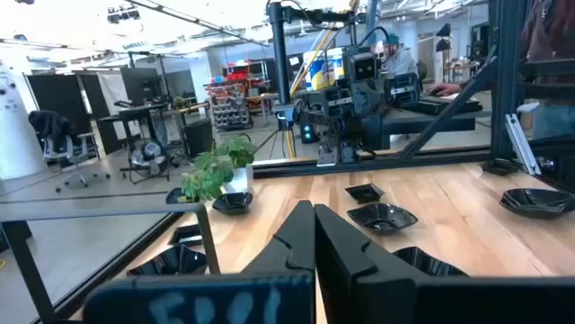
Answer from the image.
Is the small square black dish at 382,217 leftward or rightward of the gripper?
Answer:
right
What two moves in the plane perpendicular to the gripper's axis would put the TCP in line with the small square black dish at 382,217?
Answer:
right 124 mm, down 163 mm
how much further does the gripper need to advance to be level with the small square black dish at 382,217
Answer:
approx. 278 mm
